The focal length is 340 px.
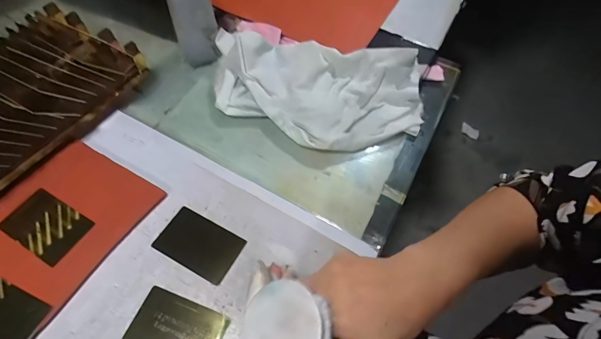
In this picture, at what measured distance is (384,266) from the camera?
0.256m

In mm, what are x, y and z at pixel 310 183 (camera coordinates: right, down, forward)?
(12, 17, 408)

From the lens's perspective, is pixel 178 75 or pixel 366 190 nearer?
pixel 366 190

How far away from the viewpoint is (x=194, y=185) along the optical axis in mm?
390

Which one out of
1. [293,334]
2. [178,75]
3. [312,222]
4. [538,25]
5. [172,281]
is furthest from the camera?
[538,25]

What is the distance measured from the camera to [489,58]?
856mm

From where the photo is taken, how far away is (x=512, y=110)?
40.48 inches

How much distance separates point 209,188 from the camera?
0.389 meters

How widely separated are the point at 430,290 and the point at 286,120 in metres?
0.263

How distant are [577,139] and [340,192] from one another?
103.2 centimetres

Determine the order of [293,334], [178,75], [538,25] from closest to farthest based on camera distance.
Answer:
[293,334], [178,75], [538,25]

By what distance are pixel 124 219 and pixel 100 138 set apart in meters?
0.122

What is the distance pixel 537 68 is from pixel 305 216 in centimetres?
84.7

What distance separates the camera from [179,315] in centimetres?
31.6

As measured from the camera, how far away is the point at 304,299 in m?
0.219

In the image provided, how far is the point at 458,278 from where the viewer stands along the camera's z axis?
0.250 meters

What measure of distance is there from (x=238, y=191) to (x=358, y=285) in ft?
0.640

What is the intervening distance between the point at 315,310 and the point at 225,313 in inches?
5.48

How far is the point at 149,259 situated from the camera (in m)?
0.343

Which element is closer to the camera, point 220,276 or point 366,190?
point 220,276

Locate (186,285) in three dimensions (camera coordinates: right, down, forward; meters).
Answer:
(-0.111, 0.113, 0.331)

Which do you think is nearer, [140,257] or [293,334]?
[293,334]

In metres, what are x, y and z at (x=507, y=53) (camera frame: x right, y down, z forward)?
(0.509, -0.286, 0.834)
